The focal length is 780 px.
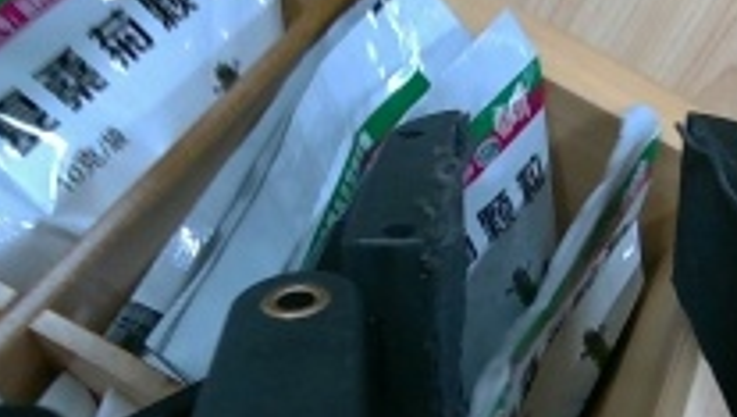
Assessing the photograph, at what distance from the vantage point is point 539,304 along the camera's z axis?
9.7 cm

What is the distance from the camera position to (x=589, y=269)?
0.11 m

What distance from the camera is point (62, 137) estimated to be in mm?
112

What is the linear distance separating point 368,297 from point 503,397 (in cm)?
2.8

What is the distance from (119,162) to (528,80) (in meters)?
0.06

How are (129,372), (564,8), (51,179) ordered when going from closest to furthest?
(129,372) → (51,179) → (564,8)

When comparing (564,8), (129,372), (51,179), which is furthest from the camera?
(564,8)

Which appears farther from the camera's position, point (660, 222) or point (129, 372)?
point (660, 222)

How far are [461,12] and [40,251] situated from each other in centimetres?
6.8

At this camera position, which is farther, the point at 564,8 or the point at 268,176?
the point at 564,8

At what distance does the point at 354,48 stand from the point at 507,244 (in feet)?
0.12

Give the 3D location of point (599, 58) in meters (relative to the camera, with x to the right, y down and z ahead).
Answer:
(0.038, -0.025, 0.122)

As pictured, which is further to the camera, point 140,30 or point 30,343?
point 140,30

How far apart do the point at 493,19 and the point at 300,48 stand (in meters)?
0.03

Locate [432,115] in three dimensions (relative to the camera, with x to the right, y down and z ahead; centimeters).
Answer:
(0.9, -1.3, 10.9)

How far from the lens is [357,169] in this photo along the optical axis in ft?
0.36

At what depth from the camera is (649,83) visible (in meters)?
0.12

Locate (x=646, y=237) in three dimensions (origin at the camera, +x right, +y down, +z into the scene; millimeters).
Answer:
(47, 5, 125)

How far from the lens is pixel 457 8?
12.2cm

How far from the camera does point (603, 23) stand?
9.38 inches

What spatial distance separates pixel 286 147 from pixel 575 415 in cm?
6.2

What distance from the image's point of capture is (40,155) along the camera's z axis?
0.11 metres

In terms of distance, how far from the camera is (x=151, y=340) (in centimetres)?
9.3
